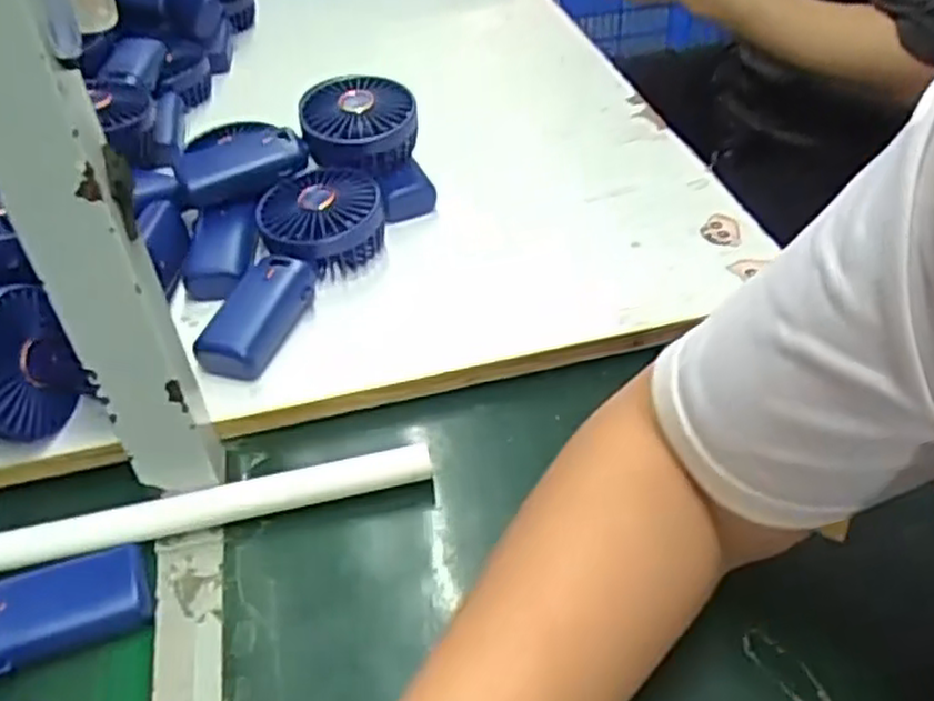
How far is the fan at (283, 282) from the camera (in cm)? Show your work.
Opposite edges: (370, 175), (195, 357)
Real size ≈ 17.2 cm
Size in the image = √((370 − 195)² + (357 − 175)²) = 252 px
Focal length ≈ 840 px
Distance = focal length × real size ÷ size in the image = 840 × 17.2 ÷ 252 = 57.3 cm
